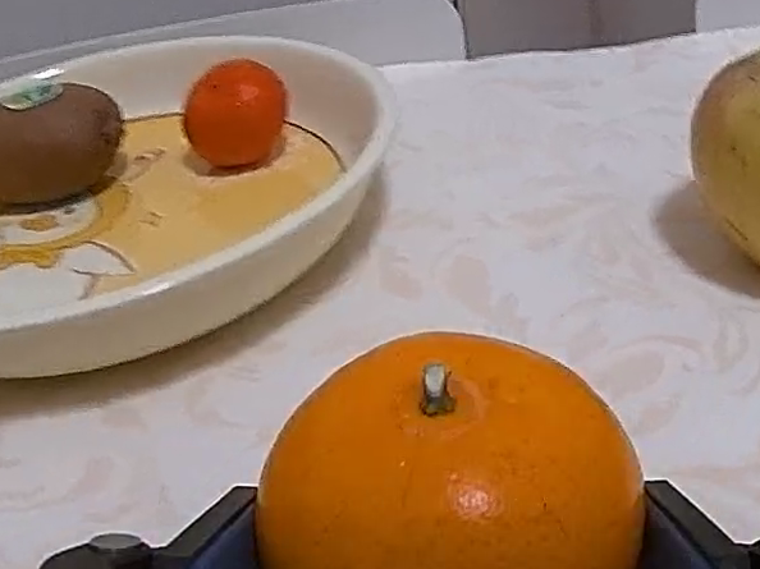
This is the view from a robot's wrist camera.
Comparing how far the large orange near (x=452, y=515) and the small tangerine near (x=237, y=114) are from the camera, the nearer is the large orange.
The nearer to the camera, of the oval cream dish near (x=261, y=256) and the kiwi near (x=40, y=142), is the oval cream dish.
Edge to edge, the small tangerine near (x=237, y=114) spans 0.036 metres.
